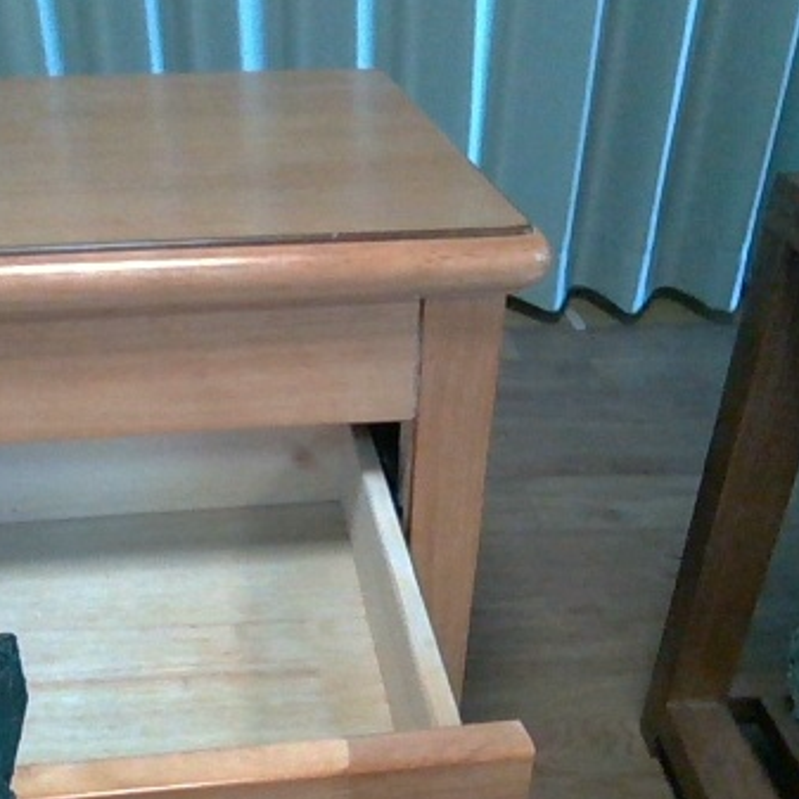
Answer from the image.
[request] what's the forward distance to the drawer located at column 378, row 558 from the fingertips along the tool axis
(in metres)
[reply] That'd be 0.270 metres.
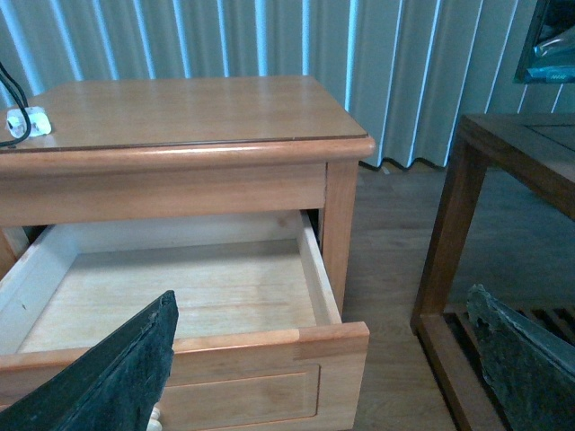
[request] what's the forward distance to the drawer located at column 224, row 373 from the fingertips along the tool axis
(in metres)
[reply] That'd be 0.104 metres.
